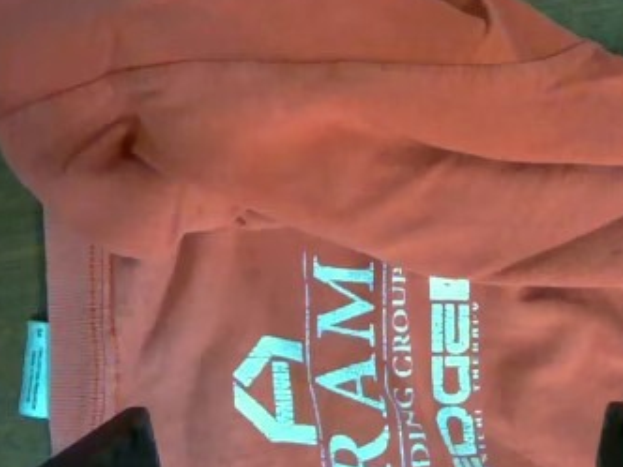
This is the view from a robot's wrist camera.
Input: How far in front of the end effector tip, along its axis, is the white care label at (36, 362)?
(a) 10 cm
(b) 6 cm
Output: (a) 10 cm
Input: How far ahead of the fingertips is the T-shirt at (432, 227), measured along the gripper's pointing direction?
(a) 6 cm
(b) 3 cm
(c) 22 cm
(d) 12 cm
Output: (d) 12 cm
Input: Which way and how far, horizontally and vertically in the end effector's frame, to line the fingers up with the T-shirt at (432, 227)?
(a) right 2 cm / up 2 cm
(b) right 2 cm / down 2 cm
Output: (b) right 2 cm / down 2 cm
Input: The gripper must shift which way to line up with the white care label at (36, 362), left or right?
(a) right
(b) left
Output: (b) left
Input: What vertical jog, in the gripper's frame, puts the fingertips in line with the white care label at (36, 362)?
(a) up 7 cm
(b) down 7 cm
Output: (b) down 7 cm
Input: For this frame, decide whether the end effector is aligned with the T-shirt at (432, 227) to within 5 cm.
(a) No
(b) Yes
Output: (b) Yes
